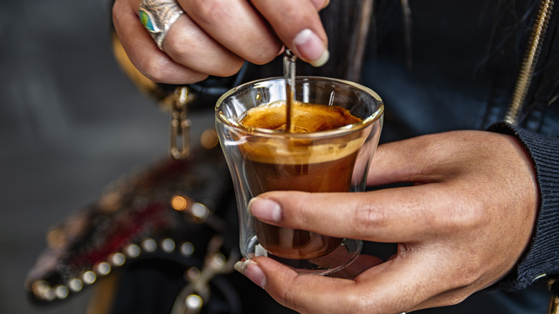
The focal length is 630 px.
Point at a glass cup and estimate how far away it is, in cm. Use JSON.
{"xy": [297, 164], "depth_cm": 22.9}
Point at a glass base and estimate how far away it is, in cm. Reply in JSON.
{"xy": [314, 263], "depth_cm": 25.5}
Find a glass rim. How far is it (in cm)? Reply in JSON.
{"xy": [302, 135], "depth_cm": 21.7}
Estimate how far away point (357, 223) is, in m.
0.214
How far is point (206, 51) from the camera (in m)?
0.232
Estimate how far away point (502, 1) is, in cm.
29.7
